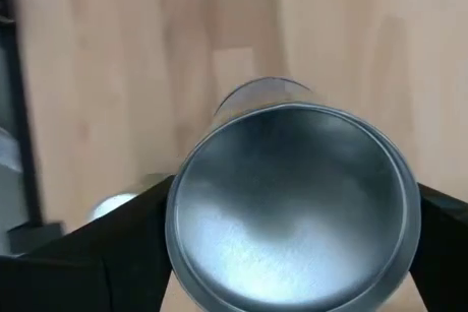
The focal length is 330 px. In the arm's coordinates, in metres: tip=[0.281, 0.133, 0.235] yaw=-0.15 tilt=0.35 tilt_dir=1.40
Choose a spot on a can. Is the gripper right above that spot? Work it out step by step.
Can: at (293, 216)
Where the gripper would land: (289, 188)
Error right in the image ≈ -0.002 m
Error up in the image ≈ -0.003 m
Image right, in the arm's axes = (cos(yaw), sin(yaw)) = (cos(-0.15), sin(-0.15)) = (0.989, -0.149)
Image up, in the arm's axes = (-sin(yaw), cos(yaw)) = (0.149, 0.989)
Move = error right × image right + error up × image up = -0.002 × (0.989, -0.149) + (-0.003) × (0.149, 0.989) = (-0.002, -0.003) m
Target = tip + move = (0.281, 0.133) + (-0.002, -0.003) = (0.279, 0.130) m
Length of the move = √((-0.002)² + (-0.003)²) = 0.004 m
Lined up (within 0.02 m)? 0.004 < 0.02, so yes
